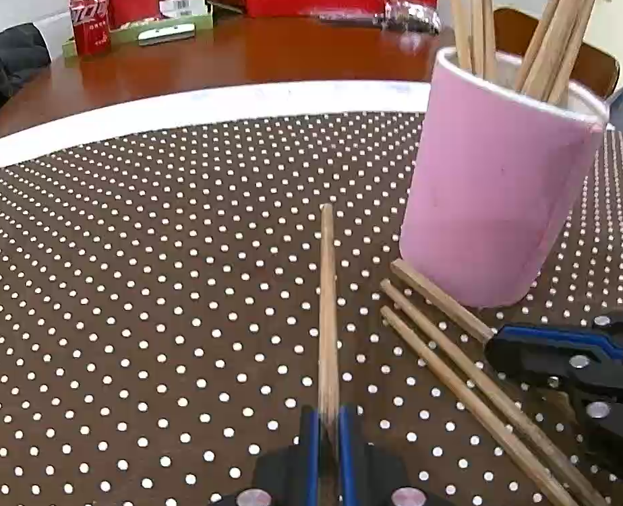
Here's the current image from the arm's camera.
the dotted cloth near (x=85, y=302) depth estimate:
19.0 cm.
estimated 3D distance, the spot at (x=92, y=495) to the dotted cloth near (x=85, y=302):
10.1 cm.
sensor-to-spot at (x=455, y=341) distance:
17.9 cm.
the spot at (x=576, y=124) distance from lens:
12.4 cm.
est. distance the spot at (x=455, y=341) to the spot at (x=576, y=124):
10.9 cm.
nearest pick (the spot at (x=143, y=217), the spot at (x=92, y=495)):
The spot at (x=92, y=495).
